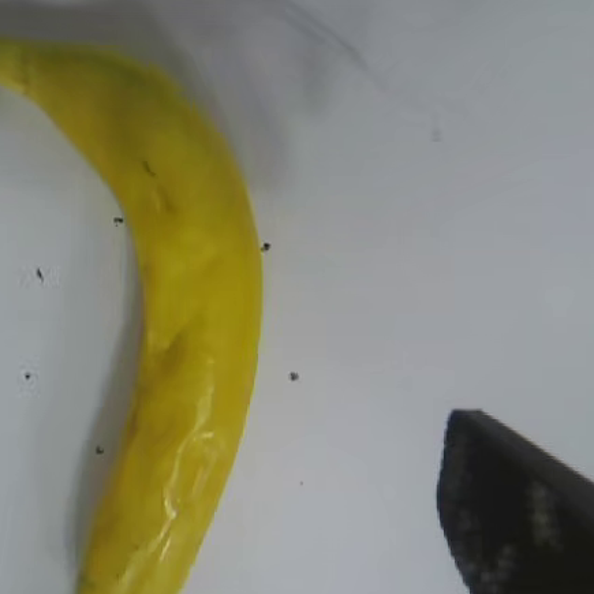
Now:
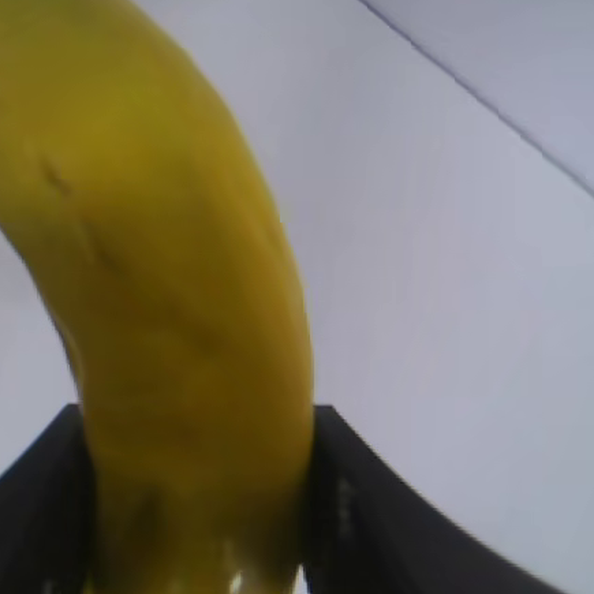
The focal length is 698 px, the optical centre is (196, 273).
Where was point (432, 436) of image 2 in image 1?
[554, 122]
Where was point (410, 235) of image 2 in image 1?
out of view
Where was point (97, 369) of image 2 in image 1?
moved
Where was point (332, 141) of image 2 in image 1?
out of view
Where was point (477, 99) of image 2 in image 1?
out of view
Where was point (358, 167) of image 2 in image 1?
out of view
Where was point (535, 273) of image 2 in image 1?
out of view
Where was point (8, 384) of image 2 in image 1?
out of view
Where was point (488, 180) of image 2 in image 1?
out of view
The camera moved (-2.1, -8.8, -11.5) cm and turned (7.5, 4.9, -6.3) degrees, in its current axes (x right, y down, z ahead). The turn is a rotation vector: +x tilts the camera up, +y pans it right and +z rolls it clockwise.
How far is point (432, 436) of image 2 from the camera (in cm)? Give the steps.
Same point in image 1: (554, 122)
Lens distortion: small
Corrected for the turn = (554, 122) rotated by (-7.5, -4.9, 6.3) degrees = (485, 254)
Shift in y = 254 − 436 = -182 px
Pixels from centre = 254 − 273 = -19 px
Depth = (focal length × move down − pixels from centre × move ahead) ÷ shift = (698 × (-8.8) − (-19) × (-11.5)) ÷ (-182) = (-6142.4 − 218.5) ÷ (-182) = -6360.9 ÷ (-182) = 34.9 cm
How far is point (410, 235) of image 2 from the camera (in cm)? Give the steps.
Same point in image 1: out of view, so can't triangulate
Depth by eye ≈ 35.0 cm
